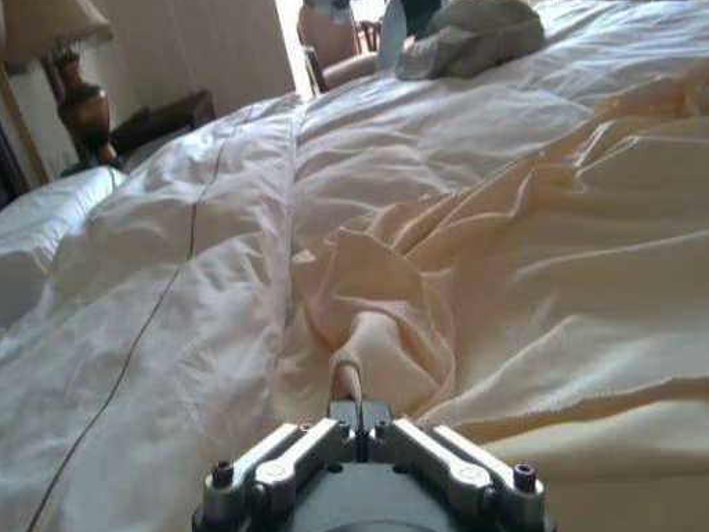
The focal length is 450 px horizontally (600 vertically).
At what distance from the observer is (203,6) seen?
3.190 metres

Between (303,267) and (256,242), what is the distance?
0.313ft

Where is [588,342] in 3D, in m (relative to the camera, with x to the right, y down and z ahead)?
(0.204, 0.050, 0.402)

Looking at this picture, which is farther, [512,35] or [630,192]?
[512,35]

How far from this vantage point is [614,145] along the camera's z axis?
0.588m

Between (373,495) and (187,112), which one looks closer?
(373,495)

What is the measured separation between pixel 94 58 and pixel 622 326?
3.094 m

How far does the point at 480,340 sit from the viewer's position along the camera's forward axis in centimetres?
43.9

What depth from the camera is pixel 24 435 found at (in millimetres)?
454

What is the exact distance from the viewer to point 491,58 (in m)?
1.243

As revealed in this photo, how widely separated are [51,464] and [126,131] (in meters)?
2.686

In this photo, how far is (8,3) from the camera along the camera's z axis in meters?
1.706

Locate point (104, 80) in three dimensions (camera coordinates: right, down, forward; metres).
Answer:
(-1.580, -0.877, 2.756)

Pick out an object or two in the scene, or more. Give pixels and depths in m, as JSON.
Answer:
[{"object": "cream fabric", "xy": [375, 342], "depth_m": 0.415}]

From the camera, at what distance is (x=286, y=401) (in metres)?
0.457

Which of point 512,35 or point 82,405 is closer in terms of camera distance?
point 82,405

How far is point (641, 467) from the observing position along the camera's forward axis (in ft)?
0.988

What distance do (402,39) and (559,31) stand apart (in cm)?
72.6
